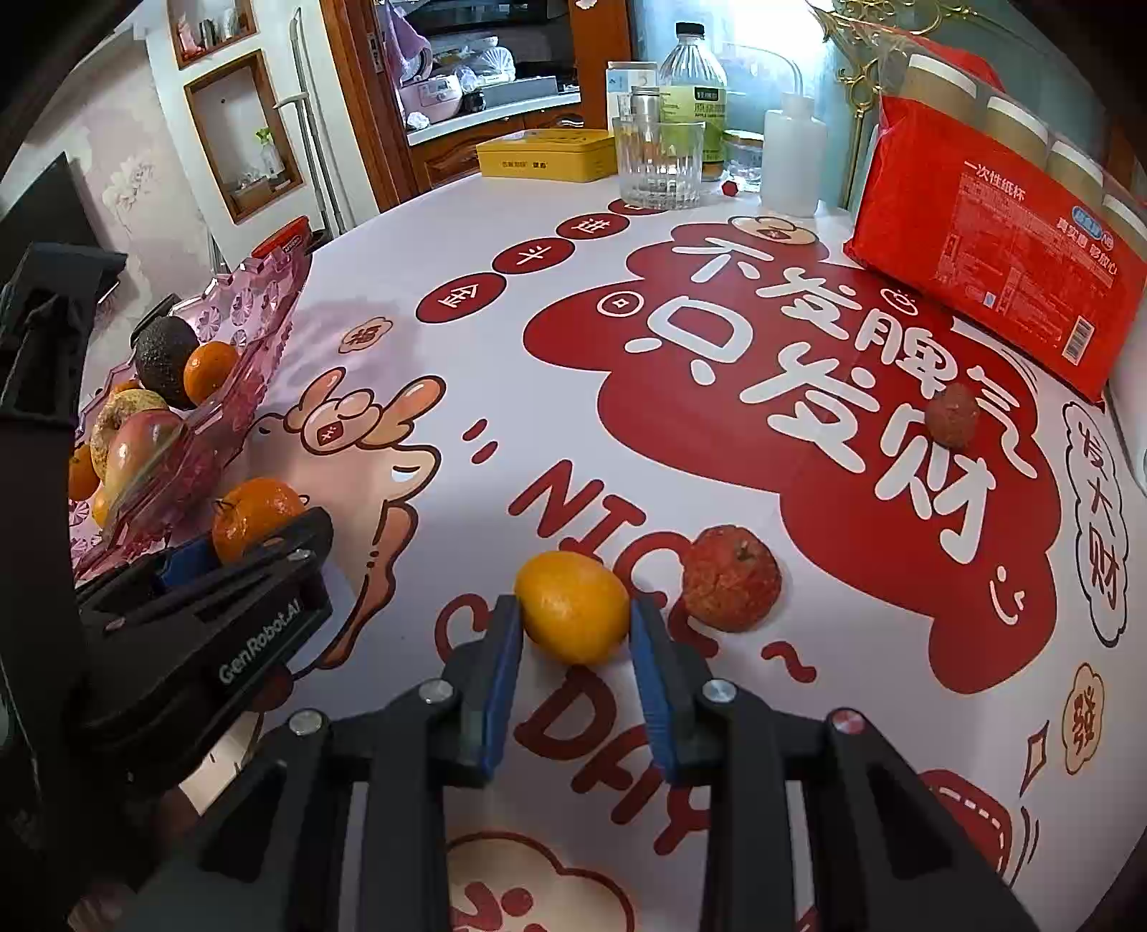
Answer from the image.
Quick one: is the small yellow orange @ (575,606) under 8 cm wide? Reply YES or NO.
YES.
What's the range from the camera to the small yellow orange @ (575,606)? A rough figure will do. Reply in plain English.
From the lens, the small yellow orange @ (575,606) is about 5 in away.
